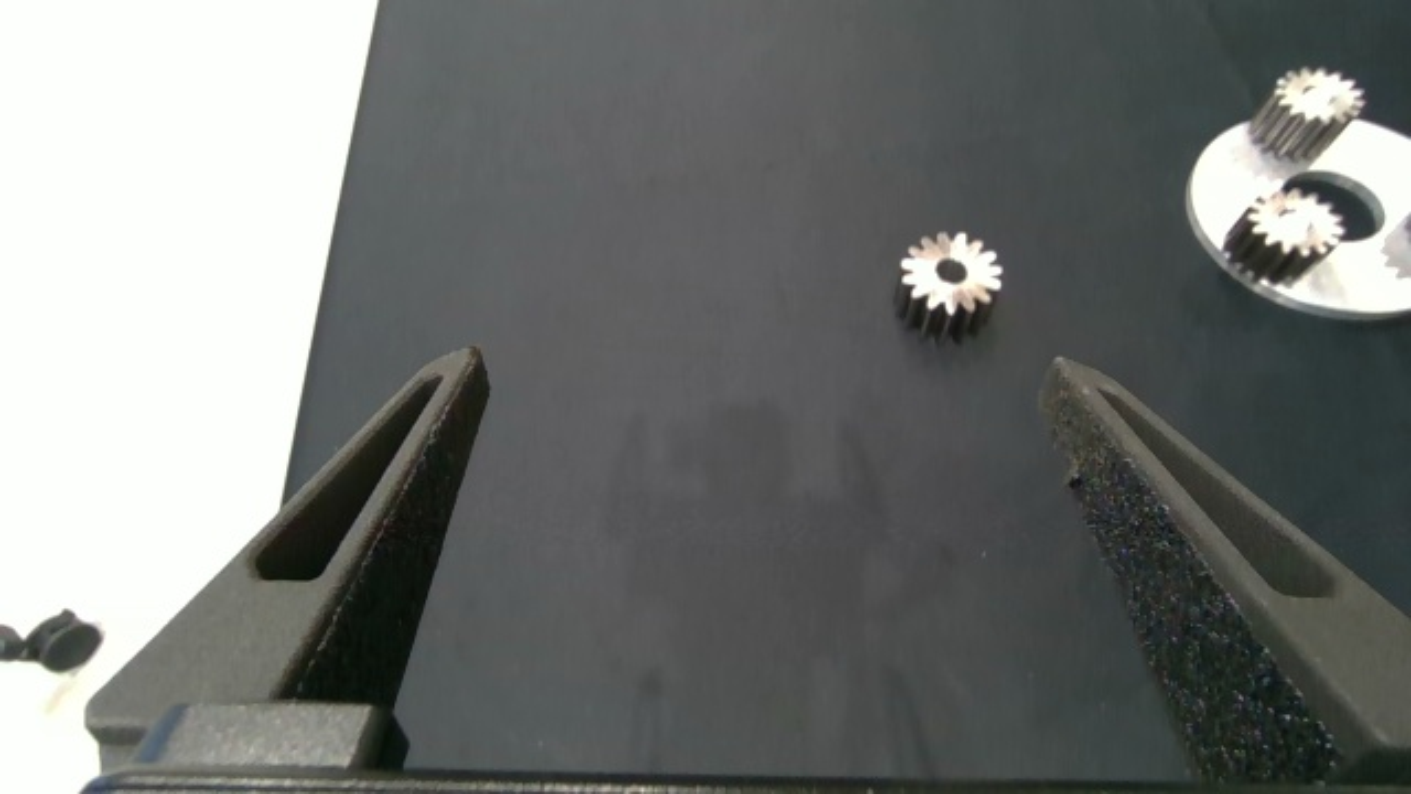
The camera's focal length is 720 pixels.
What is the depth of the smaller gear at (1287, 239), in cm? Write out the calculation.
Physical size ~ 4.1 cm
Edge pixels: (1253, 206), (1313, 265)
Size in pixels = sqrt((1313 - 1253)**2 + (265 - 206)**2) = 84 px
Depth = focal length * physical size / size in pixels = 720 * 4.1 / 84 = 35.1 cm
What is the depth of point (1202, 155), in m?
0.42
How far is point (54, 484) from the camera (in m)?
0.40
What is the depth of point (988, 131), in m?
0.45
